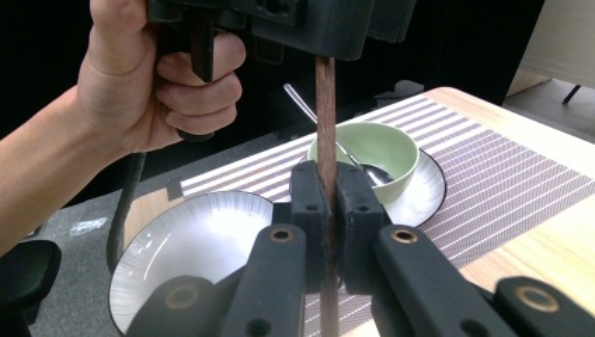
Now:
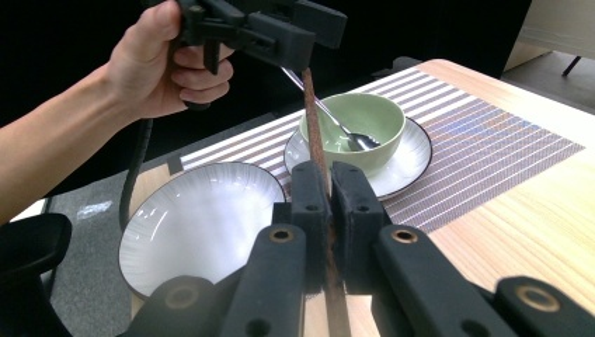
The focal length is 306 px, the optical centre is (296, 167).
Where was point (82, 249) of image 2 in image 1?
[73, 268]
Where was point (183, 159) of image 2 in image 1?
[183, 184]
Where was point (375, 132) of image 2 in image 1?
[385, 163]
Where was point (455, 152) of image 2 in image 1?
[469, 186]
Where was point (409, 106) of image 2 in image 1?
[417, 135]
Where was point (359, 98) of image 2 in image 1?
[369, 128]
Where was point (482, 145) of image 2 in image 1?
[496, 179]
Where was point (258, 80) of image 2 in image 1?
[261, 100]
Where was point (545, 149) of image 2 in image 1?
[565, 185]
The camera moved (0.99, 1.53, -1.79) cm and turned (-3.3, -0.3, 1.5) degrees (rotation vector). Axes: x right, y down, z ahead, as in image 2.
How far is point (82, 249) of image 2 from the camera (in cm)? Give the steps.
In image 1: (73, 268)
Lens distortion: small
With the camera's turn undone = (73, 268) rotated by (3.3, 0.3, -1.5) degrees = (82, 254)
Shift in y = 254 - 249 = 5 px, too small to triangulate
Depth ≈ 125.2 cm
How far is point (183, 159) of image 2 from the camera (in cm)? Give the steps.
In image 1: (183, 184)
Lens distortion: small
With the camera's turn undone = (183, 184) rotated by (3.3, 0.3, -1.5) degrees = (185, 169)
Shift in y = 169 - 159 = 10 px
Pixels from centre = 169 - 167 = 2 px
Depth = (focal length × move down - pixels from centre × move ahead) / shift = (306 × 1.53 - 2 × (-1.79)) / 10 = (468.18 - (-3.58)) / 10 = 471.76 / 10 = 47.2 cm
